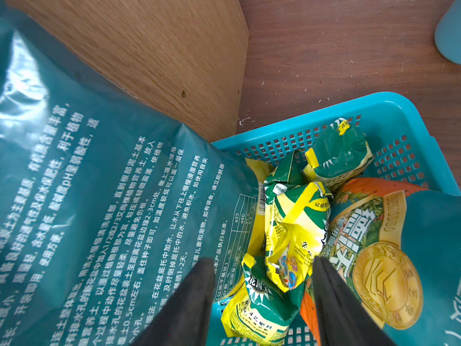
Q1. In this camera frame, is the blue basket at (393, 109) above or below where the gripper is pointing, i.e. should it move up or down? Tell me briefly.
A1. Head up to aim at the blue basket at (393, 109).

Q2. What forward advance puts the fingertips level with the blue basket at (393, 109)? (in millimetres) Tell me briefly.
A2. 181 mm forward.

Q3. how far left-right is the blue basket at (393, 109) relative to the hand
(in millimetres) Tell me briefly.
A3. Approximately 153 mm right.

